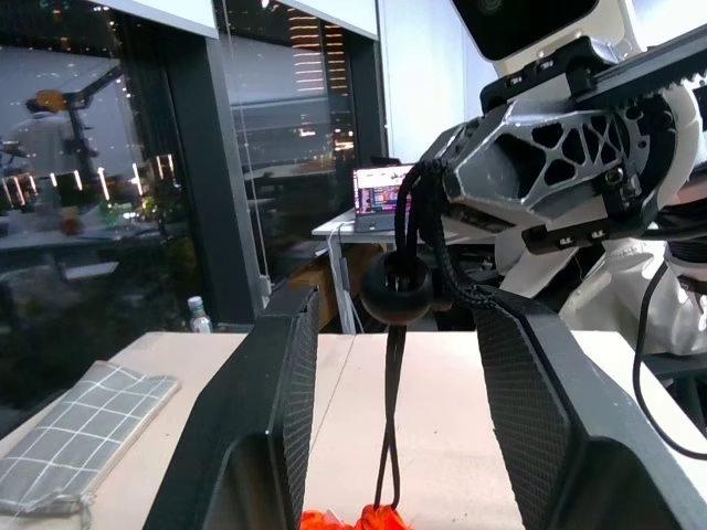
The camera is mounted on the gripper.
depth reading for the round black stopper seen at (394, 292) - 108 millimeters.
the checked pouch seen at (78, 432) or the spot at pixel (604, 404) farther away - The checked pouch seen at (78, 432).
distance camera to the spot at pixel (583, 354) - 71 millimeters.
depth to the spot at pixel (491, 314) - 95 millimeters.
